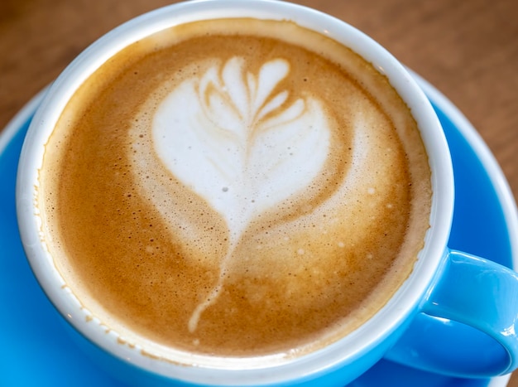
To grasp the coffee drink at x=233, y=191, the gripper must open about 8.5 cm.
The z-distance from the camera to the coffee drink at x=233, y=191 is 21.3 cm.
